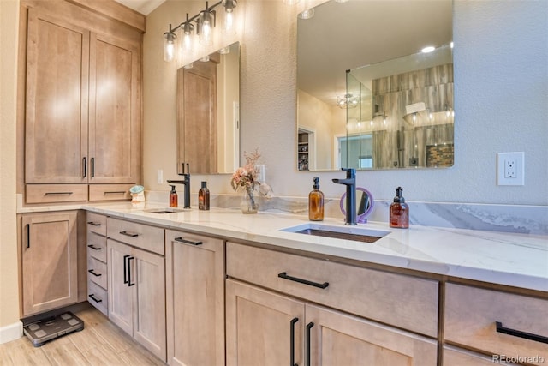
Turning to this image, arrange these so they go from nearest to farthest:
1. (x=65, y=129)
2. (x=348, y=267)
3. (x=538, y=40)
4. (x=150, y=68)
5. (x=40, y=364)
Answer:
(x=348, y=267), (x=538, y=40), (x=40, y=364), (x=65, y=129), (x=150, y=68)

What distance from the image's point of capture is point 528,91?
1.04 meters

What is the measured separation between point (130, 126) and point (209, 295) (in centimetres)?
205

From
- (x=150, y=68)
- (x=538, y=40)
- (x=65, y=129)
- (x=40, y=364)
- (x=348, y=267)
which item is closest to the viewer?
(x=348, y=267)

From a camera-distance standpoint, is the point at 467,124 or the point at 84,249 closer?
the point at 467,124

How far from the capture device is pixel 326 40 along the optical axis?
5.11 ft

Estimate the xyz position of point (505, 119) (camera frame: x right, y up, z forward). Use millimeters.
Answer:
(882, 241, 1084)

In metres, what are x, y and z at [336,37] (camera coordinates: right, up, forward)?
(0.34, 0.78, 1.53)

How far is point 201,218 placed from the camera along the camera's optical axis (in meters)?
1.53

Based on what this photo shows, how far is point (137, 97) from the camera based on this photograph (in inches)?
108

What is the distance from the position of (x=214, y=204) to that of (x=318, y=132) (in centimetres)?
97

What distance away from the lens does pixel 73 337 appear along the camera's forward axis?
6.46ft

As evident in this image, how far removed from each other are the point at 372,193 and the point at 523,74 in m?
0.72

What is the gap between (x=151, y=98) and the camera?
2.68 meters

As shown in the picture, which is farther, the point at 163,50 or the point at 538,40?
the point at 163,50

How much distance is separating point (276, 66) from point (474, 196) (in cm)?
127

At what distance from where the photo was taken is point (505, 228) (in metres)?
1.06

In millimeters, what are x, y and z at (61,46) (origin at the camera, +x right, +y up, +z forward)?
(-1676, 1073, 2242)

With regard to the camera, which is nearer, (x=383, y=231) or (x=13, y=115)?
(x=383, y=231)

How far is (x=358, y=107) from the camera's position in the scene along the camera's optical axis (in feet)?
4.70

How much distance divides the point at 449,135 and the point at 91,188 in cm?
261

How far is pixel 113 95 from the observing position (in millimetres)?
2564

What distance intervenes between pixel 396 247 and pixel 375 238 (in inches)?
11.8
